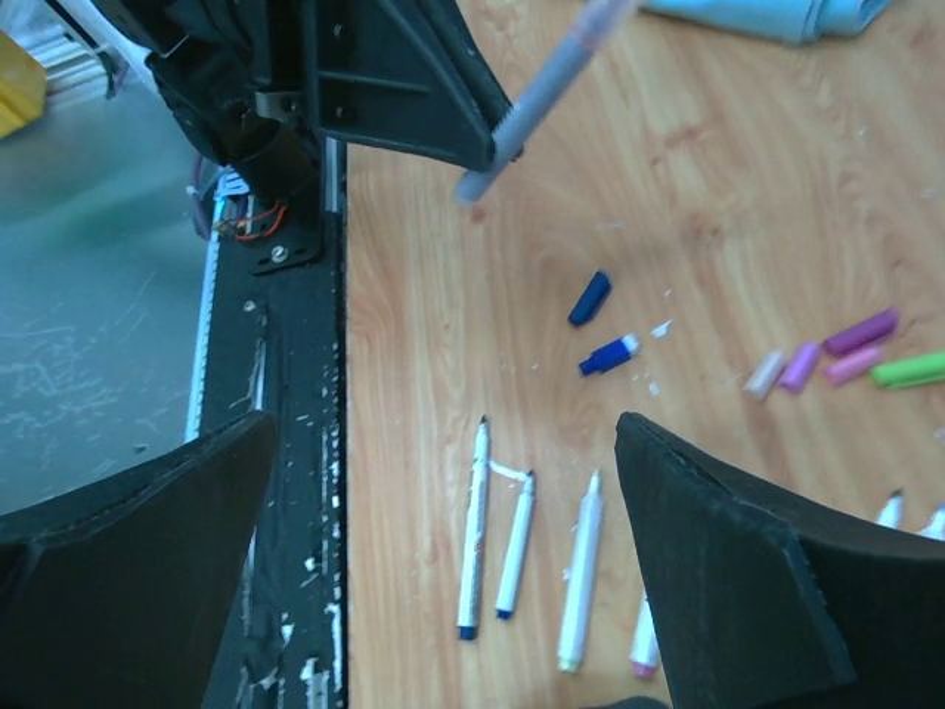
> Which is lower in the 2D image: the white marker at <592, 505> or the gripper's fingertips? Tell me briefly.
In the 2D image, the white marker at <592, 505> appears lower than the gripper's fingertips.
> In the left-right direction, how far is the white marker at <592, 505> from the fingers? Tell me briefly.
I'd say 80 mm to the right.
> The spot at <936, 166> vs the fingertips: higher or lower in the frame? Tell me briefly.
The spot at <936, 166> is higher in the frame.
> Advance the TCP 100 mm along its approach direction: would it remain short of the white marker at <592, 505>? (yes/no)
No.
